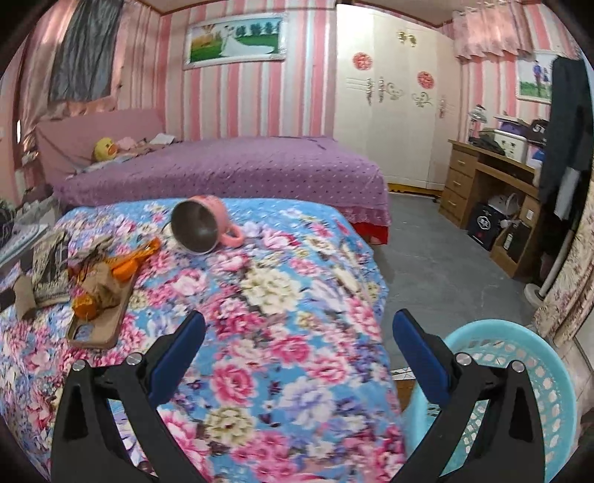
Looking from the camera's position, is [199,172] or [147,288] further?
[199,172]

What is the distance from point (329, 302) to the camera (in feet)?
0.72

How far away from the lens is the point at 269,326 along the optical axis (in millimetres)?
197

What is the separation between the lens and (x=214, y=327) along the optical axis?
19.3 centimetres

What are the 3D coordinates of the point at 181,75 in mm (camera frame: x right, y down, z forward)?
(-1511, -2198, 2094)

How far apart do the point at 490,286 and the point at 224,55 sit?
347.0cm

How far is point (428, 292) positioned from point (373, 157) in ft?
5.58

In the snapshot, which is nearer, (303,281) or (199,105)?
(303,281)

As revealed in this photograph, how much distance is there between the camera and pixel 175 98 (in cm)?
225.1

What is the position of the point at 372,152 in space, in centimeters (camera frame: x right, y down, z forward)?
(79.3, -96.2, 218.1)

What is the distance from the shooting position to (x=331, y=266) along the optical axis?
27.9 cm

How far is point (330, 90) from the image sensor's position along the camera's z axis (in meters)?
2.35

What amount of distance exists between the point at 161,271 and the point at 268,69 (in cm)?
290.3

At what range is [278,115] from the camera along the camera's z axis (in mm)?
2505

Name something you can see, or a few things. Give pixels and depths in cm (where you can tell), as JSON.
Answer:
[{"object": "wooden desk", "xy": [486, 185], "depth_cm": 139.1}, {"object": "purple-covered bed", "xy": [230, 170], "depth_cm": 92.4}, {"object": "turquoise lattice basket", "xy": [549, 396]}, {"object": "white wardrobe", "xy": [390, 103], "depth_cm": 191.1}]

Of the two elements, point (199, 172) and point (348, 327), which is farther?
point (199, 172)

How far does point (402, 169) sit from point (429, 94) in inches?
39.06

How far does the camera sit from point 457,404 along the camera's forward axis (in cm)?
4.1
